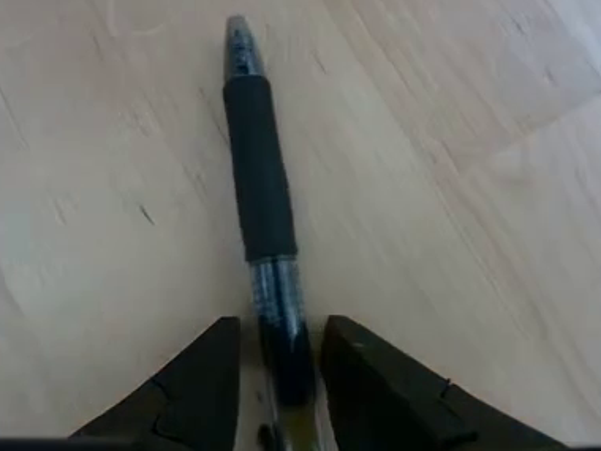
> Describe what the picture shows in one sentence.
A black pen with a clear barrel lies on a light wooden surface, with its lower end between two dark gripper fingers.
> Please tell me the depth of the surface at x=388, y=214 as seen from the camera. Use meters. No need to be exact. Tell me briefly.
It's roughly 0.10 m from the lens.
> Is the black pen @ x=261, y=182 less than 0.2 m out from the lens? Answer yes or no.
yes
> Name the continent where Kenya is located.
Kenya is located in Africa.
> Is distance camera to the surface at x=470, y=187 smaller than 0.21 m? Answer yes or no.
yes
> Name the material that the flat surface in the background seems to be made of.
Light-coloured wood
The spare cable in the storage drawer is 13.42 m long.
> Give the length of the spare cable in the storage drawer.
The spare cable is 13.42 m long.
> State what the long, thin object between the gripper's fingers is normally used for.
Writing
